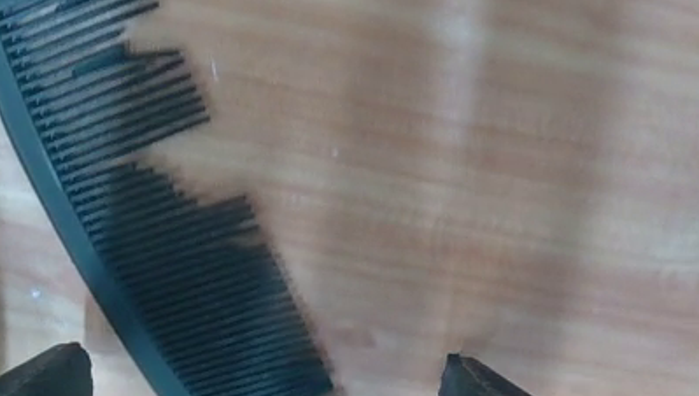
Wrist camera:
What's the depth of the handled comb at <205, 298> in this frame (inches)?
5.6 inches.
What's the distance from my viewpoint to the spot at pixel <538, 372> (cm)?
15.1 centimeters.
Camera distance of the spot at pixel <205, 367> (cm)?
14.8 centimeters.
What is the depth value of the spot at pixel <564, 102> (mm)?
127 millimeters.
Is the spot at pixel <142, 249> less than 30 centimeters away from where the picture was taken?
Yes.
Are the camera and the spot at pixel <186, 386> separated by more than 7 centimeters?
Yes.
